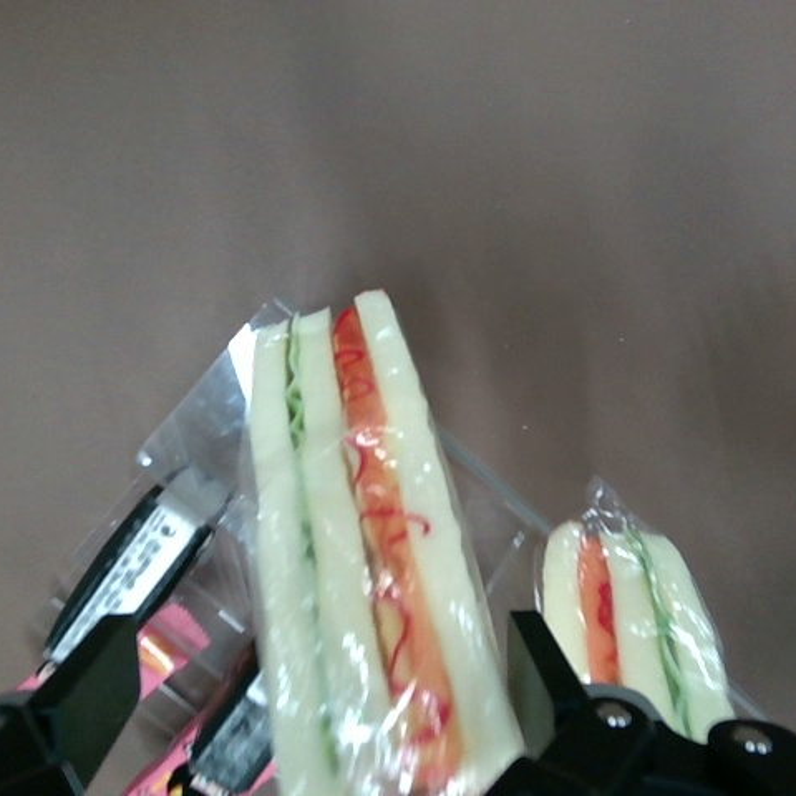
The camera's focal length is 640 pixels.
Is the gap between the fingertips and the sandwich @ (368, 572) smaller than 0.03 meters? yes
